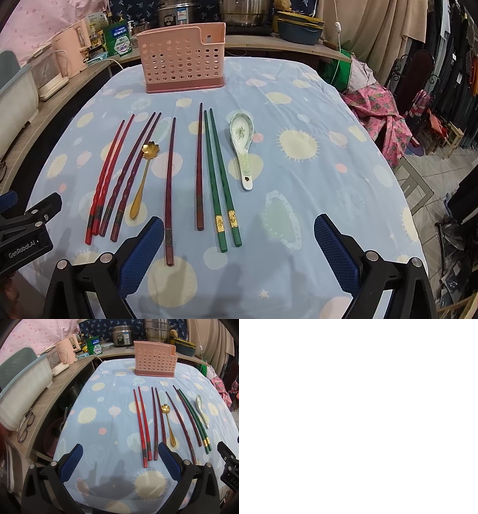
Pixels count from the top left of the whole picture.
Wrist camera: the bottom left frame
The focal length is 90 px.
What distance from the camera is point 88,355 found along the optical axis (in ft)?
2.07

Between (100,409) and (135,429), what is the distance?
0.12 metres

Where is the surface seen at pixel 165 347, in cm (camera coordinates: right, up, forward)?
(17.0, 25.5, 24.2)

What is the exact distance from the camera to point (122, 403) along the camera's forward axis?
26.8 centimetres

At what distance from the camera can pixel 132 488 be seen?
0.13 metres

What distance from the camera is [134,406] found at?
257 mm

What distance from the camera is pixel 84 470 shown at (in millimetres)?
163

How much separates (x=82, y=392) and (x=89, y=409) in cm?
11.0

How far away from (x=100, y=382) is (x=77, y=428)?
216 millimetres

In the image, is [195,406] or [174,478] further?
[195,406]

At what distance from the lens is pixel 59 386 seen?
0.33m

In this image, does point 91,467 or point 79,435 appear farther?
point 79,435

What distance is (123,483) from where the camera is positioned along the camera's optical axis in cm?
14.2

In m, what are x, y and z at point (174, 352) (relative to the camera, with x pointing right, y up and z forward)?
(0.243, 0.284, 0.281)

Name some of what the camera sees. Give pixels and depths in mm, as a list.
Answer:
- bench [104,438]: 206 mm

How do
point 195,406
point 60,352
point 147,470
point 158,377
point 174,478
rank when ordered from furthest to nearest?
1. point 60,352
2. point 158,377
3. point 195,406
4. point 147,470
5. point 174,478

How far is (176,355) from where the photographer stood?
276mm

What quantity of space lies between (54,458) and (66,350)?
2.162 ft
